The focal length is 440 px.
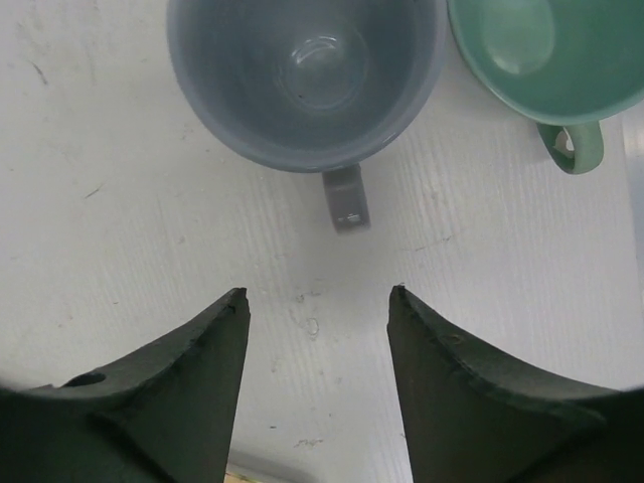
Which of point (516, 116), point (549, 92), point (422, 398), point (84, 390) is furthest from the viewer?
point (516, 116)

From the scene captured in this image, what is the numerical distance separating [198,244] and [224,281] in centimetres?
2.6

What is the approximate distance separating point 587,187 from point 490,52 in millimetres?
86

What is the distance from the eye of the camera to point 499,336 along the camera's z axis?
0.800 ft

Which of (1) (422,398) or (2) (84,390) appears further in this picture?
(1) (422,398)

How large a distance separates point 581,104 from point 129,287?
247 millimetres

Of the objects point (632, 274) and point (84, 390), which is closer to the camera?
point (84, 390)

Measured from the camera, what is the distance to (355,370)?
0.835 feet

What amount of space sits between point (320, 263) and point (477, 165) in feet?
0.32

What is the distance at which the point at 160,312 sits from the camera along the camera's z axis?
257 mm

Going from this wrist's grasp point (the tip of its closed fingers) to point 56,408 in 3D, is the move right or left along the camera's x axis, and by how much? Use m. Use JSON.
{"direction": "left", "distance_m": 0.025}

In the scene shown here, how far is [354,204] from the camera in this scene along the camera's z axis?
158mm

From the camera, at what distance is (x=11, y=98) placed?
0.788ft

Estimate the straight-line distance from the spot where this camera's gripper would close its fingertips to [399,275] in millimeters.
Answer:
103

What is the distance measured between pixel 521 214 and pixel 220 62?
16.8 cm

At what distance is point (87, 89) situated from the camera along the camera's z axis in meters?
0.24

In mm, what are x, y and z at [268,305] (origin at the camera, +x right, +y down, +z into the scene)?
(-31, 37, 251)

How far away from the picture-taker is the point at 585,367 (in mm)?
243

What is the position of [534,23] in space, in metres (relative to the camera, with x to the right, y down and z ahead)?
(0.103, -0.105, 0.209)

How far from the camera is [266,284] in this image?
24.9 cm

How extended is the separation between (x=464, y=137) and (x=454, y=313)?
96 mm

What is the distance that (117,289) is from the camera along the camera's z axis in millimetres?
257

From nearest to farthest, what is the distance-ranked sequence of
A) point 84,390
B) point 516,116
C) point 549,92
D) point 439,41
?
point 84,390 < point 439,41 < point 549,92 < point 516,116

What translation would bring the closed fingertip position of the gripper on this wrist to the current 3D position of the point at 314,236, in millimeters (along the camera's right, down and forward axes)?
(-3, -22, 92)

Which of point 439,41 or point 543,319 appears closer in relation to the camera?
point 439,41

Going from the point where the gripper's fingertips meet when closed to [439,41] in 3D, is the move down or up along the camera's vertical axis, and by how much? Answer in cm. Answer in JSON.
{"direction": "up", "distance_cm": 7.9}

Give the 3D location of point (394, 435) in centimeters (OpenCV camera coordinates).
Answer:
(4.4, 11.7, 26.1)
